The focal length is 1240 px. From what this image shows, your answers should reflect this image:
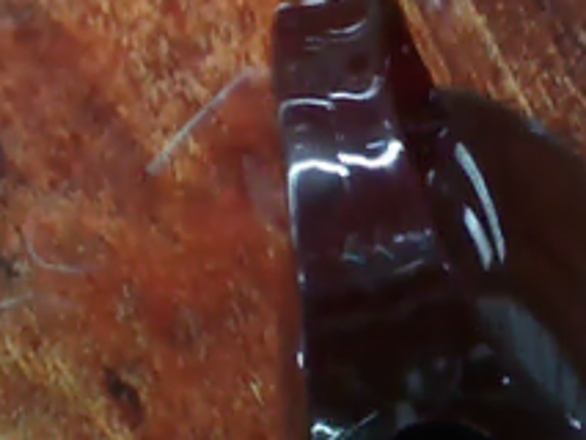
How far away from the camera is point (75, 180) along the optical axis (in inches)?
15.74

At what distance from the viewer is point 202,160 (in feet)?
1.297

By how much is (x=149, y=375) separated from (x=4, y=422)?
1.99 inches

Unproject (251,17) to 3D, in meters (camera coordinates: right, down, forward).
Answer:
(-0.013, -0.063, 0.387)

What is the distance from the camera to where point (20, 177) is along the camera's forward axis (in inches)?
15.79

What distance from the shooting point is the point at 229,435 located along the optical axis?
1.346 ft

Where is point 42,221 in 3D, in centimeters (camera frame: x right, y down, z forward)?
(-8.0, 0.0, 40.3)

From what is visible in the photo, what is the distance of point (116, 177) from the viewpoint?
399mm

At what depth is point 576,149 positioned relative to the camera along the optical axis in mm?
385

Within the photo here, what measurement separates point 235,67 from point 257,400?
0.355ft

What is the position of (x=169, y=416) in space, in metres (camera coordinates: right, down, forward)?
(-0.040, 0.064, 0.411)

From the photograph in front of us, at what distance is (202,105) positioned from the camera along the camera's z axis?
392 mm

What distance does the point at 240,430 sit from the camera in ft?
1.344

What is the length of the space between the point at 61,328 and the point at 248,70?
104 mm

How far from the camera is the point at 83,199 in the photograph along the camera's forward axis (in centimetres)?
40.1
